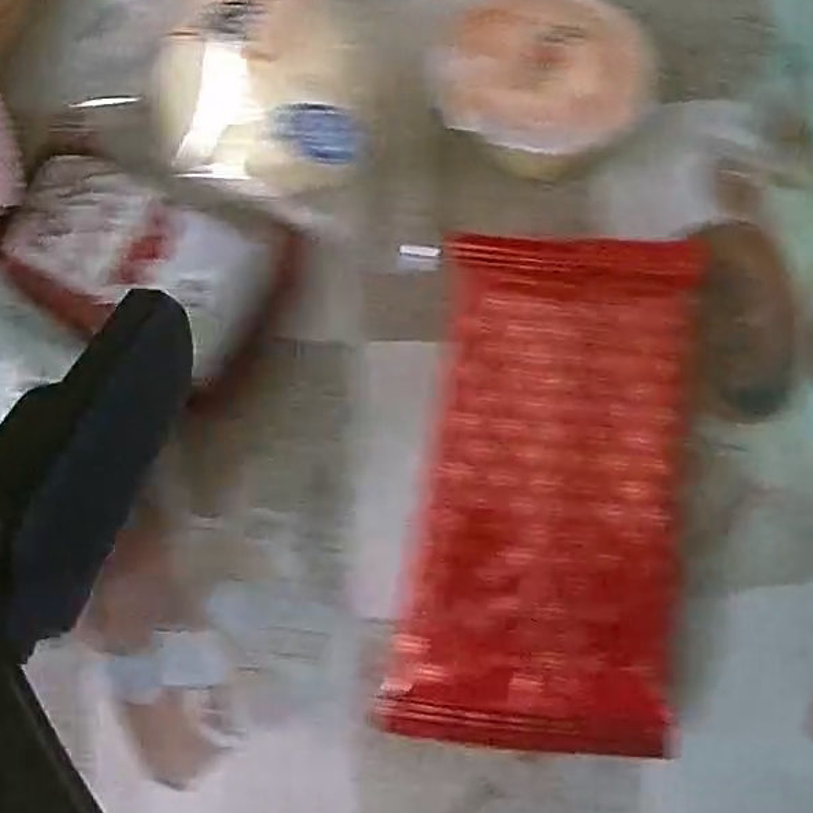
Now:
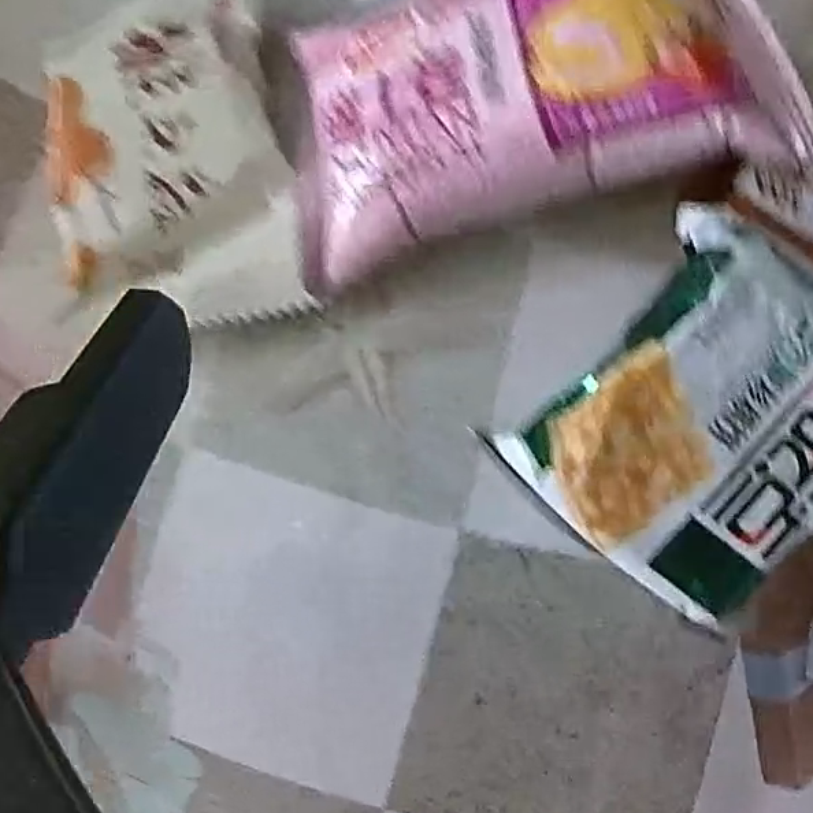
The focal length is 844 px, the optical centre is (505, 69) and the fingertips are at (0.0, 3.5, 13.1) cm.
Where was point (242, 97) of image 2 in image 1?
out of view
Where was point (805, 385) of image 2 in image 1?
[3, 401]
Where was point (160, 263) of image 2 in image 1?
out of view
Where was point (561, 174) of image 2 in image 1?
out of view
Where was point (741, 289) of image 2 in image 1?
out of view
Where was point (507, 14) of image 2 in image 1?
out of view
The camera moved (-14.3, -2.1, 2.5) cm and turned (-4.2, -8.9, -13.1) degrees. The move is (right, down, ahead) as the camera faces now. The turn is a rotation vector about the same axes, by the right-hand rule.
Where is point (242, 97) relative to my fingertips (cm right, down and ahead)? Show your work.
Match in image 1: out of view, so can't triangulate
Estimated depth ≈ 18.1 cm
Right of the camera ≈ -5.8 cm
Down from the camera ≈ 0.6 cm
Offset = (right, down, depth) − fingertips = (-5.8, 0.6, 18.1) − (0.0, 3.5, 13.1) = (-5.8, -2.9, 5.0) cm
Is that point where the fingertips would close? no
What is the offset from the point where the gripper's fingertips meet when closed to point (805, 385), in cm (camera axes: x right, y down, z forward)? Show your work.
Match in image 1: (3, 401)
Lens distortion: too large to triangulate
Estimated depth ≈ 13.1 cm
Right of the camera ≈ 5.1 cm
Down from the camera ≈ 5.4 cm
Offset = (right, down, depth) − fingertips = (5.1, 5.4, 13.1) − (0.0, 3.5, 13.1) = (5.1, 1.9, 0.0) cm
Is that point where the fingertips would close? no
